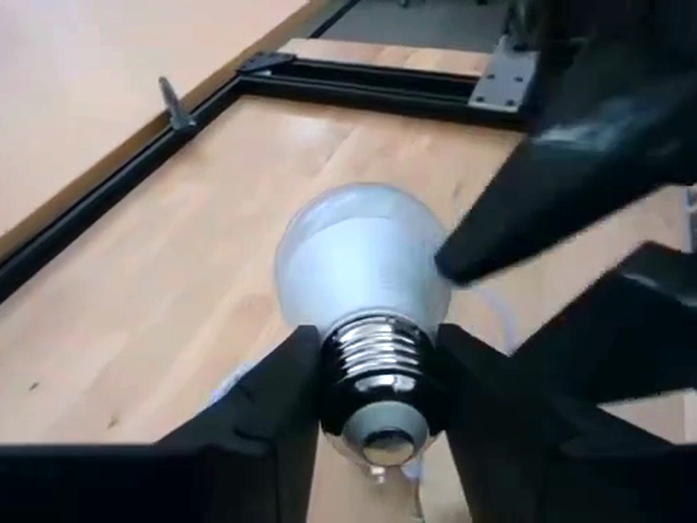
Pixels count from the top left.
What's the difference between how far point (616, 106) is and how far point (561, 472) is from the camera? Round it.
3 centimeters.

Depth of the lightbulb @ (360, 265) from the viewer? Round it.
12 centimeters.

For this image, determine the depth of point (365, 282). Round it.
12 centimeters.

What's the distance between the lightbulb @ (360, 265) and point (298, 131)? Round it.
44 centimeters.

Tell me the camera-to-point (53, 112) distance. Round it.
60 centimeters.

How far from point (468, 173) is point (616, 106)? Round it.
38 centimeters.

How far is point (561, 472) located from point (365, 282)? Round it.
7 centimeters.

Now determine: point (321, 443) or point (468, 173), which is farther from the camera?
Point (468, 173).

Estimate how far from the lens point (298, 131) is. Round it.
54 centimeters.

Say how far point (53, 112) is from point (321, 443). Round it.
57 centimeters.

